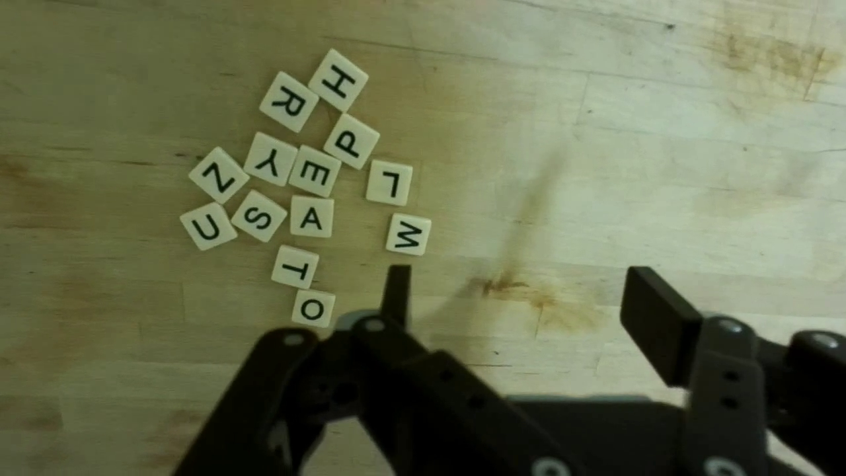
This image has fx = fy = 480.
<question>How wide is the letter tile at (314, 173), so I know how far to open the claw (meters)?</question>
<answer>0.019 meters</answer>
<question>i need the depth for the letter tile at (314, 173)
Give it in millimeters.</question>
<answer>215 millimeters</answer>
